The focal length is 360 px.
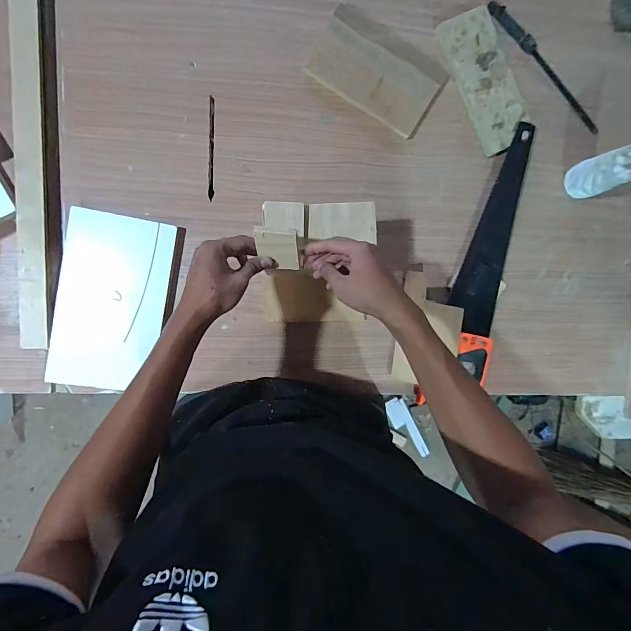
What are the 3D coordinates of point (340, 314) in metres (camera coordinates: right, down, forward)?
(0.045, -0.001, 0.637)

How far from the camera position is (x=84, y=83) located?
567mm

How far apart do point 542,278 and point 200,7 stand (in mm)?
765

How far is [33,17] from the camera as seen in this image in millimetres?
536

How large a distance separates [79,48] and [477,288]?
0.78 m

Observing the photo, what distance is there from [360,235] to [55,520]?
1.498ft

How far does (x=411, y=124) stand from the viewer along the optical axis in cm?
62.5

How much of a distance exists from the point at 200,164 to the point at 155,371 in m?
0.40

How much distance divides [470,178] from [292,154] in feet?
1.06

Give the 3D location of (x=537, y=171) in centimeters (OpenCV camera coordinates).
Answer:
(40.6, -26.5, 66.0)

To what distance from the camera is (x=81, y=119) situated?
0.57 m

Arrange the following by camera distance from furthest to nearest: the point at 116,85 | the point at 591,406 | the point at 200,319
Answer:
the point at 591,406, the point at 116,85, the point at 200,319

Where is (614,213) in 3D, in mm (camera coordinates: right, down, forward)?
(544, -186, 661)

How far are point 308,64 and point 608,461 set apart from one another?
1.64 m

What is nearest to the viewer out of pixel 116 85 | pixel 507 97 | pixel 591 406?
pixel 116 85

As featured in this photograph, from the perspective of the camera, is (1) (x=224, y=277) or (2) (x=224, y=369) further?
(2) (x=224, y=369)

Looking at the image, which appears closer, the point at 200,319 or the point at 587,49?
the point at 200,319

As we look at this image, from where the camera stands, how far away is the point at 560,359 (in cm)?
70.2

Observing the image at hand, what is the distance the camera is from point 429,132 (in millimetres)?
633

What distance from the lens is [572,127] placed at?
663 mm

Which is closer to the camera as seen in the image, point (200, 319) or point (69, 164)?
point (200, 319)

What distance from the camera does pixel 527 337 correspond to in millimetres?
695

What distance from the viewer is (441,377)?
15.38 inches
